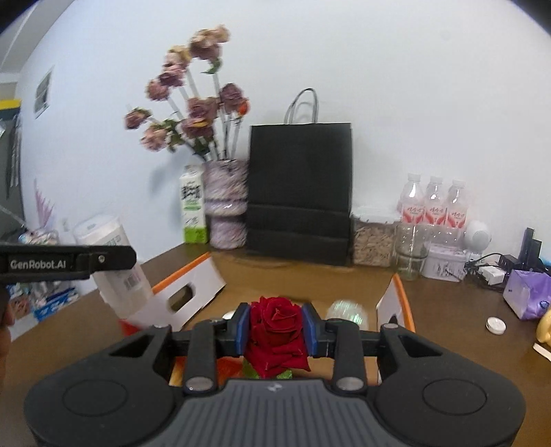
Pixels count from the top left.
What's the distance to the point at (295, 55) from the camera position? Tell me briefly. Estimated at 56.3 centimeters.
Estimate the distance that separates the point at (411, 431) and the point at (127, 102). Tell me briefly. 117.8 centimeters
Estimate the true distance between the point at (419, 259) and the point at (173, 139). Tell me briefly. That's roughly 66.9 centimeters.
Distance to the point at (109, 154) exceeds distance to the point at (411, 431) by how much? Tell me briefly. That's about 87.4 centimeters.
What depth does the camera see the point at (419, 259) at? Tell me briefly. It's roughly 50.6 centimeters from the lens.
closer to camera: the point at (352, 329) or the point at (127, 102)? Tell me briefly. The point at (352, 329), it seems.
